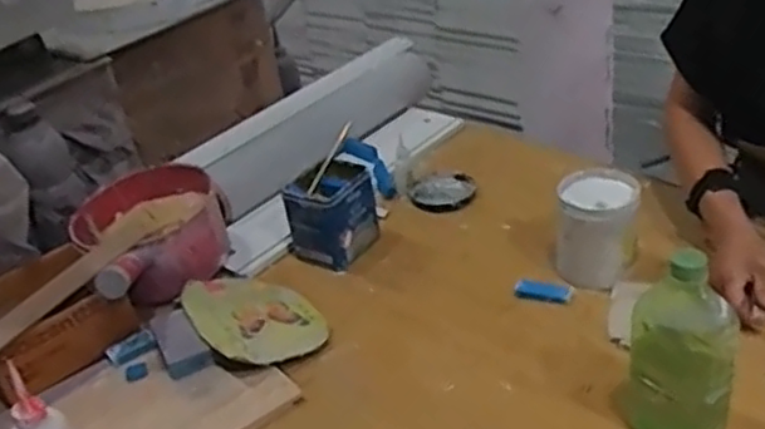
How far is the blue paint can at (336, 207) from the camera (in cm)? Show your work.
Edge pixels: (332, 157), (332, 269)
True size ≈ 15.7 cm
Size in the image = 269 - 157 = 112 px
Focal length ≈ 820 px
Depth = focal length × true size / size in the image = 820 × 15.7 / 112 = 114.9 cm
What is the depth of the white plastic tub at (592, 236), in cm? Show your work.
Edge pixels: (598, 167), (599, 291)
True size ≈ 15.7 cm
Size in the image = √((599 - 598)² + (291 - 167)²) = 124 px
Depth = focal length × true size / size in the image = 820 × 15.7 / 124 = 103.8 cm
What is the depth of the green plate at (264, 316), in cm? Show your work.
Edge pixels: (189, 319), (328, 324)
True size ≈ 17.5 cm
Size in the image = √((328 - 189)² + (324 - 319)²) = 139 px
Depth = focal length × true size / size in the image = 820 × 17.5 / 139 = 103.2 cm
